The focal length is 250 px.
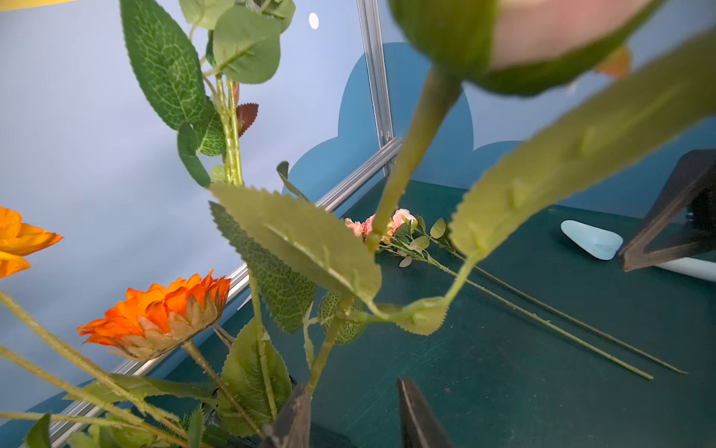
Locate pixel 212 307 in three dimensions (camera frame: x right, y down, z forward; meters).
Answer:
(-0.103, 0.044, 0.183)

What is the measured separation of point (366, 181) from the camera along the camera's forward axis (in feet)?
2.314

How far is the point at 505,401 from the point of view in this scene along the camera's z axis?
324 mm

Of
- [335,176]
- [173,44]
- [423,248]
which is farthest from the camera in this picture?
[335,176]

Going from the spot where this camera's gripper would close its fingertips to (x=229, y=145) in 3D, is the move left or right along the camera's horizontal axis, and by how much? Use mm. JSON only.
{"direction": "left", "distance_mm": 75}

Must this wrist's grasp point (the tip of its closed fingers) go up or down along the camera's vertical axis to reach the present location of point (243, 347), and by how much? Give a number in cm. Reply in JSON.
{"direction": "down", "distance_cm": 2.5}

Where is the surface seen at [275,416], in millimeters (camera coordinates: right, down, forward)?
(-62, 129, 200)

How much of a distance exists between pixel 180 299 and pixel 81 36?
1.179 feet

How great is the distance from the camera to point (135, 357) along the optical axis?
0.163 meters

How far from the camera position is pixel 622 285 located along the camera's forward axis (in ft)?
1.285

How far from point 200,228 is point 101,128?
17.9cm

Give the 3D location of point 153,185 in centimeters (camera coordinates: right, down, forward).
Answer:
(-30.6, -8.2, 38.3)

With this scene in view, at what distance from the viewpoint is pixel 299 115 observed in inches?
20.49

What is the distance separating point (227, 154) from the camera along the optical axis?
15.3 centimetres

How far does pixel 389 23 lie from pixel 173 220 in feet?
1.907

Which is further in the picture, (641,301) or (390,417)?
(641,301)

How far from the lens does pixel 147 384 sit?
0.164 m

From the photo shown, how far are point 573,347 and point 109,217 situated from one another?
26.70 inches

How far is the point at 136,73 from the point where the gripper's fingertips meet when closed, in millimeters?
145

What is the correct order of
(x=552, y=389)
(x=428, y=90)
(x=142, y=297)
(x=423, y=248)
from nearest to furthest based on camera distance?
(x=428, y=90)
(x=142, y=297)
(x=552, y=389)
(x=423, y=248)

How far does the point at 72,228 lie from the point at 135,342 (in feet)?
1.008

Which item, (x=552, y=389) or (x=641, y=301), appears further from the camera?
(x=641, y=301)

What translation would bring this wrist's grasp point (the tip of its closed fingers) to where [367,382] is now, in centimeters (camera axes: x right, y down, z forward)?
(2.1, 14.5, 28.2)

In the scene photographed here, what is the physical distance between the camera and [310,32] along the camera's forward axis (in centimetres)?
48.5

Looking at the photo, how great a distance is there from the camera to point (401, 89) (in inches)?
24.66

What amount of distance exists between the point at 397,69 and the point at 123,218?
2.020 feet

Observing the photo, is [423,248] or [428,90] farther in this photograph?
[423,248]
